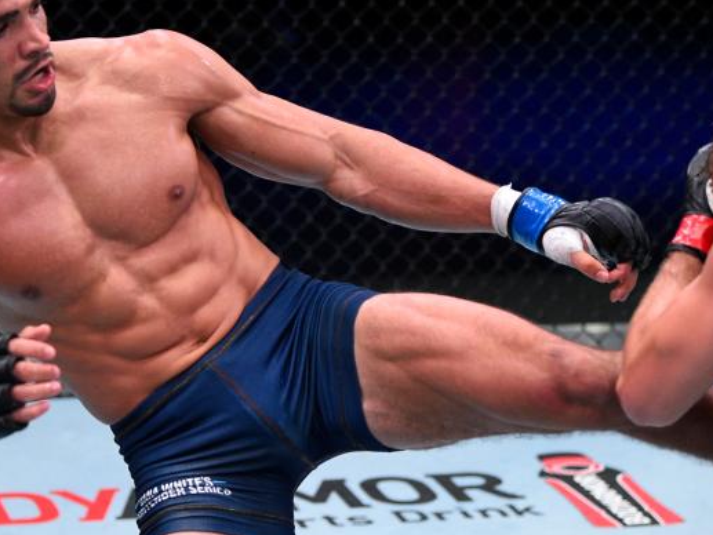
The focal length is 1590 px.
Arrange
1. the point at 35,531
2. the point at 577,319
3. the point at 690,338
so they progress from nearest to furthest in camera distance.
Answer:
the point at 690,338
the point at 35,531
the point at 577,319

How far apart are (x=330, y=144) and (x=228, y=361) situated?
42 cm

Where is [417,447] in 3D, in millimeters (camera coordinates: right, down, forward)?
(97, 287, 2534)

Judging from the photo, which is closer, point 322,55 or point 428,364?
point 428,364

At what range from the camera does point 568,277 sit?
6042mm

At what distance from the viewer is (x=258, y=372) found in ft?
8.35

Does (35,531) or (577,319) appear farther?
(577,319)

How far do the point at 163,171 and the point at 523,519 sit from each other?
1696mm

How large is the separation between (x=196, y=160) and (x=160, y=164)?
92 millimetres

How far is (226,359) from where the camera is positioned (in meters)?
2.56

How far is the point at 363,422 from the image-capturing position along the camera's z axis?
2490 mm

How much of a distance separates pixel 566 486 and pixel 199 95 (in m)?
1.89

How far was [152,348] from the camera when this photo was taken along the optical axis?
2.55 m

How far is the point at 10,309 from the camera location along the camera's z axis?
254 cm

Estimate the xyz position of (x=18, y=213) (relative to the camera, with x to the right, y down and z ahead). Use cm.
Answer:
(-52, -8, 247)

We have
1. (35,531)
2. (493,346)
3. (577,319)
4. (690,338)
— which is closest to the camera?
(690,338)

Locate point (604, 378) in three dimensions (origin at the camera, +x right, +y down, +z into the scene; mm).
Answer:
(363, 162, 2316)

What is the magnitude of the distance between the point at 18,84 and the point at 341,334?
0.63m

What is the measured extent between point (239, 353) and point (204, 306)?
0.10m

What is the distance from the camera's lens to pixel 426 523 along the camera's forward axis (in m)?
3.85

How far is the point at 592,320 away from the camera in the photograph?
18.4ft

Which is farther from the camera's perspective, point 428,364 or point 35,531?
point 35,531

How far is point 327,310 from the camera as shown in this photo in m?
2.58
